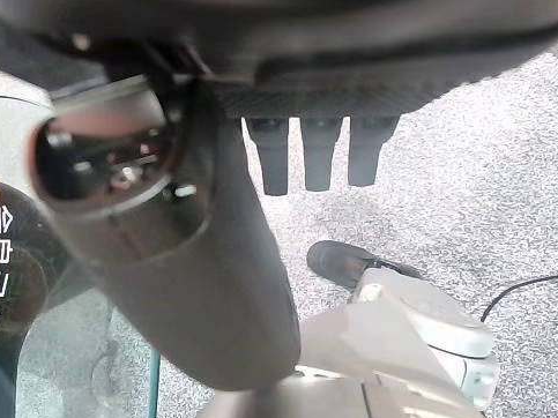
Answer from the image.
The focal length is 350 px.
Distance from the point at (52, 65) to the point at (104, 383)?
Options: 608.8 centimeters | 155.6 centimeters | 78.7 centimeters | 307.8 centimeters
78.7 centimeters
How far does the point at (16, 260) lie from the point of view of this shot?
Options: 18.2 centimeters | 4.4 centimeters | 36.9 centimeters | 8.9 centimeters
36.9 centimeters
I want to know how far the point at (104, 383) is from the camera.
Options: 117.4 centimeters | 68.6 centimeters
68.6 centimeters
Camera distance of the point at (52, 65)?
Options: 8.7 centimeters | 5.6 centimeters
5.6 centimeters
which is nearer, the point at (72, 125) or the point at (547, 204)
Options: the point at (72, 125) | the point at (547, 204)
the point at (72, 125)
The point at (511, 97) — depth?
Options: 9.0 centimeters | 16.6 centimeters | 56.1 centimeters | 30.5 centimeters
56.1 centimeters
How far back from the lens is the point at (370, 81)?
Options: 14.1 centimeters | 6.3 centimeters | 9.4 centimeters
6.3 centimeters
